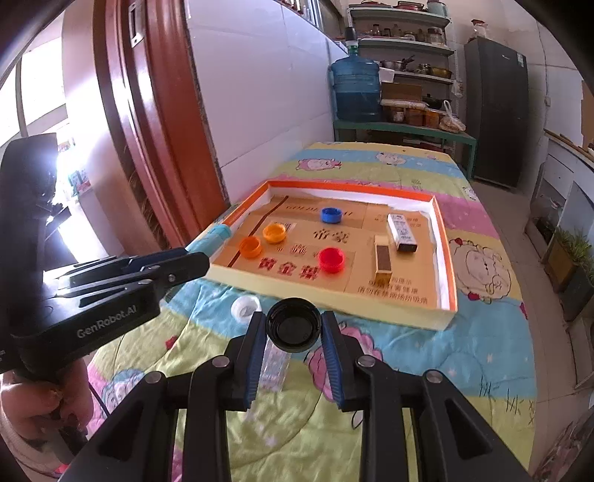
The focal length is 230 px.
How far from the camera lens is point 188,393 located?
0.061 meters

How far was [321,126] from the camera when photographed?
90.1cm

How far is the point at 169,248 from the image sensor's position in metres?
0.524

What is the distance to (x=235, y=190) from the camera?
1.476ft

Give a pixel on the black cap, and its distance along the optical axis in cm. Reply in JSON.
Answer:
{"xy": [293, 327], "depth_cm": 11.6}

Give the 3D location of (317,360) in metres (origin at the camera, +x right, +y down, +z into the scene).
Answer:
(0.020, 0.088, 0.185)

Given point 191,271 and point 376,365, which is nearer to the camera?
point 376,365

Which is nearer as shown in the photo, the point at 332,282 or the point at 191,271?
the point at 191,271

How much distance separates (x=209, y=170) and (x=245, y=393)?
39.4cm

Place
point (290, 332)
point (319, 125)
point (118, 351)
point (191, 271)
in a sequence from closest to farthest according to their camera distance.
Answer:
point (290, 332)
point (191, 271)
point (118, 351)
point (319, 125)

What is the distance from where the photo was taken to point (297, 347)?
0.110m

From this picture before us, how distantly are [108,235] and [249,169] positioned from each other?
4.033ft

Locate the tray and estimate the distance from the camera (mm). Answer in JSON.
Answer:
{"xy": [327, 296], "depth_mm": 205}

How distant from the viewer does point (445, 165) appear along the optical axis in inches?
19.84

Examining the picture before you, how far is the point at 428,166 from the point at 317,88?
62.9 centimetres

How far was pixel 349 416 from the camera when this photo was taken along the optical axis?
0.143 meters

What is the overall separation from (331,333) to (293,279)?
0.526 feet

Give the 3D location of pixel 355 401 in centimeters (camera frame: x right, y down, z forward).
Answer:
(2.0, 4.8, 6.4)

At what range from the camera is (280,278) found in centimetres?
26.3
